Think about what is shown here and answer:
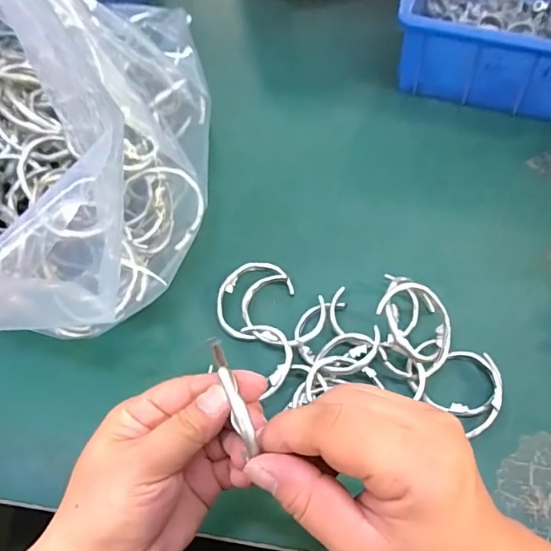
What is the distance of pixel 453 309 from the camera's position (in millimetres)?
374

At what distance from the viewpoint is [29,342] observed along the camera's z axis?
380mm

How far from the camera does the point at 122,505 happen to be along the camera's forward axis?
0.204 metres

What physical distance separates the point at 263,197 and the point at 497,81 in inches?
8.88

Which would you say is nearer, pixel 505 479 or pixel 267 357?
pixel 505 479

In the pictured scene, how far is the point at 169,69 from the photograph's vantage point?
47.1 centimetres

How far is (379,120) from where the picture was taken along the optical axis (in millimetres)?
481

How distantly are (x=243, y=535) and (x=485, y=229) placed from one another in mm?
305

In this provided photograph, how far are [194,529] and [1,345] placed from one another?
0.231 metres

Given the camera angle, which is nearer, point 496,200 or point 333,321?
point 333,321

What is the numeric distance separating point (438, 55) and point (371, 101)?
6.8 centimetres

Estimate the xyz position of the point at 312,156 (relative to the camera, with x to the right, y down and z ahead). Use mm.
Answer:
(34, -100, 460)

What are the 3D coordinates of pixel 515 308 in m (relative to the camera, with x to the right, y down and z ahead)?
(0.184, 0.027, 0.366)

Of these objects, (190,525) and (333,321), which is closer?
(190,525)

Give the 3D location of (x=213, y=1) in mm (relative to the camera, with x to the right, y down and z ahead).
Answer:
(-62, -277, 581)

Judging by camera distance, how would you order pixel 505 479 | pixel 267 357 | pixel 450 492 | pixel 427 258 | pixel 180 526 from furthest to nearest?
pixel 427 258, pixel 267 357, pixel 505 479, pixel 180 526, pixel 450 492

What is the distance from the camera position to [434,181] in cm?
43.8

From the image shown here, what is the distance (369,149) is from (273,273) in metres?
0.154

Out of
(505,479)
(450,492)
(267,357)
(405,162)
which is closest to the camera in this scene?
(450,492)

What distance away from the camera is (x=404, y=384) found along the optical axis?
342 millimetres

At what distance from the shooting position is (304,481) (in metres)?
0.171

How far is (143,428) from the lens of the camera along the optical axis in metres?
0.234
